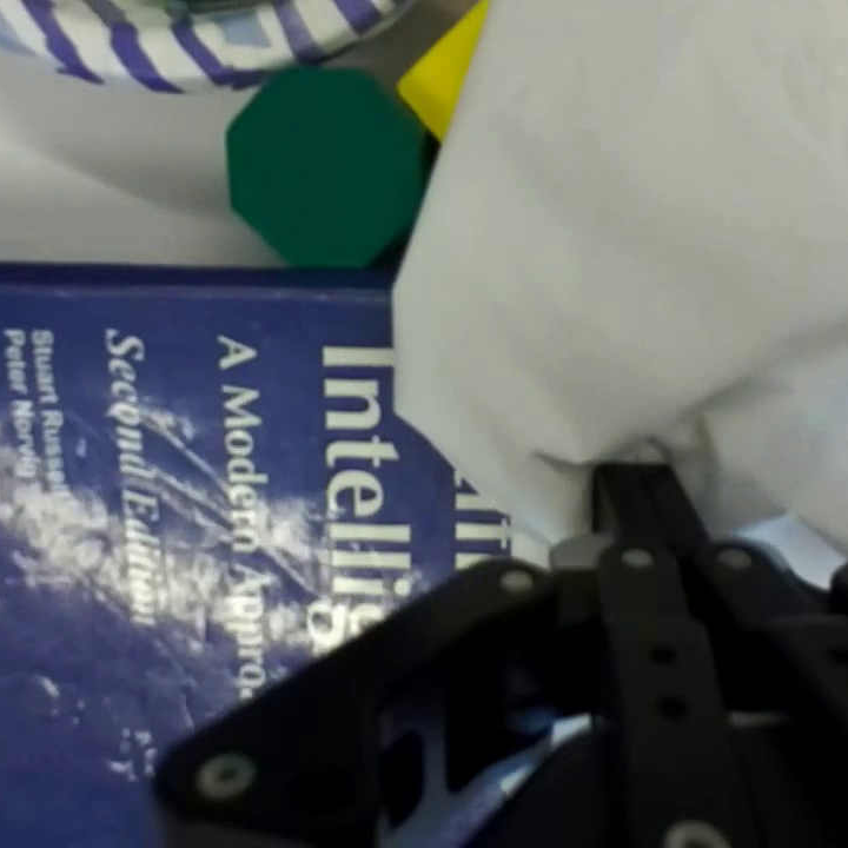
**Find the true width of the green block at pixel (x=329, y=165). Report lengths in inches. Number only.**
1.5

**Please compute the straight-line distance between the white wipe at pixel (x=658, y=258) and the green block at pixel (x=329, y=165). Report lengths in inches. Number only.**
2.5

